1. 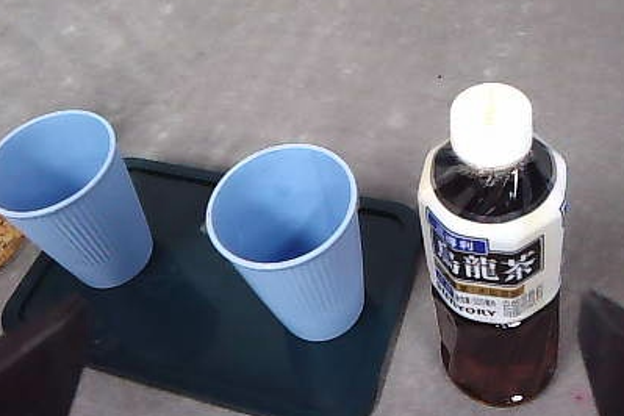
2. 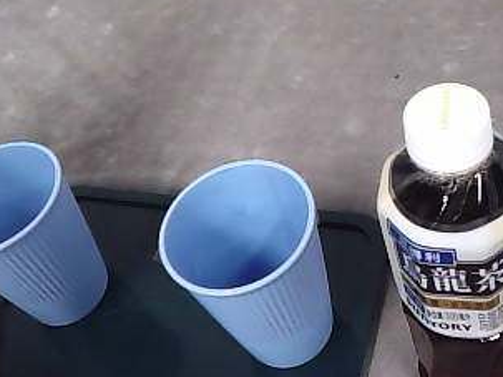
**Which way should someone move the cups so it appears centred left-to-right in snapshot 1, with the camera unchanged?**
right

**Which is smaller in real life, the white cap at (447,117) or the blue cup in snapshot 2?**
the white cap

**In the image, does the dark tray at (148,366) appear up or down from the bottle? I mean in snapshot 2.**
down

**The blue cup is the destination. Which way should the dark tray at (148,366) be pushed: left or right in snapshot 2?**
left

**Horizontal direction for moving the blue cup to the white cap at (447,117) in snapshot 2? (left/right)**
right

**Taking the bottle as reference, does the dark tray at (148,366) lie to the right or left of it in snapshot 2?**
left

